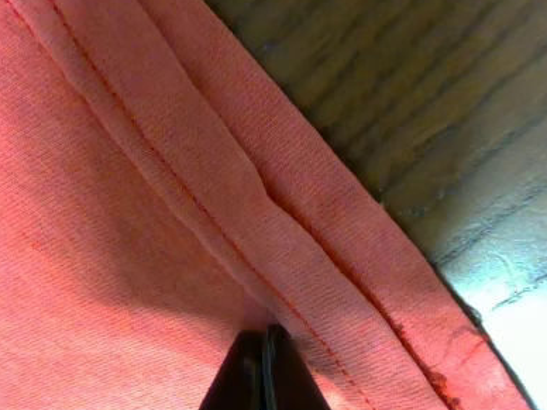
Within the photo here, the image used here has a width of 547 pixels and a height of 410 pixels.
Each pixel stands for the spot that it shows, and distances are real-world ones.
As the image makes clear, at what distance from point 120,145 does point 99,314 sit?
1.49 inches

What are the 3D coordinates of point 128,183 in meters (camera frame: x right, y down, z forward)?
(-0.027, -0.004, 0.085)

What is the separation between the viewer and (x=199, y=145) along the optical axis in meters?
0.080

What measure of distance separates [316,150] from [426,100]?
1.9cm

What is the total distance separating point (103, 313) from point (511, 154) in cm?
8.3

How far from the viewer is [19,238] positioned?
0.303 ft

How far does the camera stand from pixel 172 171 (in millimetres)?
82

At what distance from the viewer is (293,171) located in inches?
3.11

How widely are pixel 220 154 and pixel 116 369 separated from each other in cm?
5.6

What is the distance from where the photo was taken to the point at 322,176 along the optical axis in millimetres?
79

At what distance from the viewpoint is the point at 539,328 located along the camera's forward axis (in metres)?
0.085

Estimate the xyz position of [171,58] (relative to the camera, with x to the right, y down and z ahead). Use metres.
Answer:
(-0.017, -0.025, 0.076)

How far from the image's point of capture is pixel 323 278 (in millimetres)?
84

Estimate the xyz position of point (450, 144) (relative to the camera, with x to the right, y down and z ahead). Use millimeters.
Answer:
(29, -10, 75)

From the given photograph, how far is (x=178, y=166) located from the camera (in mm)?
81

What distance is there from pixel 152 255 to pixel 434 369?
0.058 metres

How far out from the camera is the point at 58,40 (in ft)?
0.251
